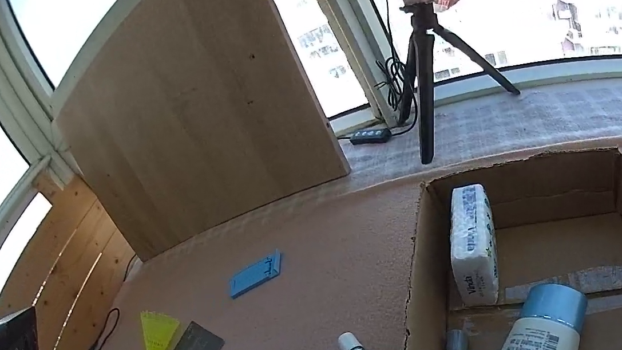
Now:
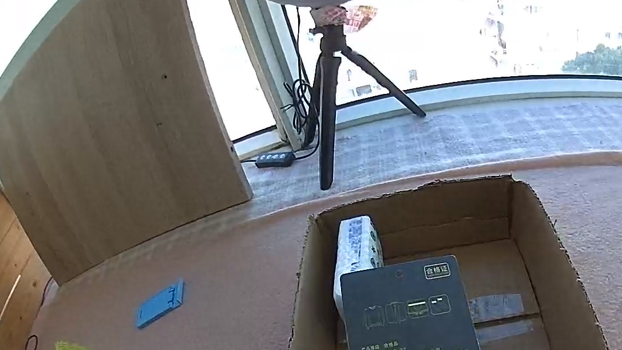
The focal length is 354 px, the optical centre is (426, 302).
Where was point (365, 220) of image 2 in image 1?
[479, 188]
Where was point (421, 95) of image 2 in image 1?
[512, 74]
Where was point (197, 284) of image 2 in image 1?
[296, 255]
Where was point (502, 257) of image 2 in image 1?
[609, 230]
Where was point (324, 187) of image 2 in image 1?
[425, 160]
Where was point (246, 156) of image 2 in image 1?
[340, 133]
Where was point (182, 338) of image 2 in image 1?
[280, 306]
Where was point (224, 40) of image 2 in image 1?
[308, 23]
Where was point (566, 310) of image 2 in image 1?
out of view
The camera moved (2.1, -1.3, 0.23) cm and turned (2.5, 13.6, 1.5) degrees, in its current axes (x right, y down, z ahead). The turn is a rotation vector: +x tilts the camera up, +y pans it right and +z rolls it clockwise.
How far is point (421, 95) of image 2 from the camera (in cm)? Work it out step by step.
In image 1: (512, 74)
Lens distortion: too large to triangulate
Depth ≈ 47.8 cm
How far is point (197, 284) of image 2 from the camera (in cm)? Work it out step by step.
In image 1: (296, 255)
Lens distortion: too large to triangulate
Depth ≈ 33.7 cm
